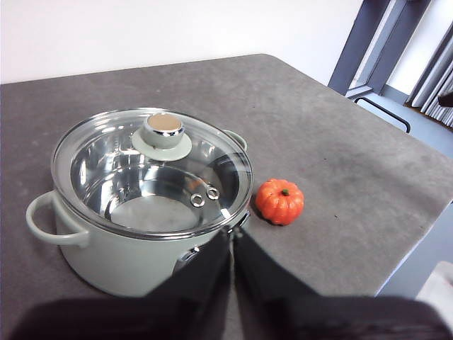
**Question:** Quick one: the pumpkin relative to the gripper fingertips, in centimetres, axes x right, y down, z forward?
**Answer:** (8.1, 2.4, 39.7)

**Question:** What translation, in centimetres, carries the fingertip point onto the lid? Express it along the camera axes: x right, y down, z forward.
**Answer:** (-12.1, -2.0, 36.5)

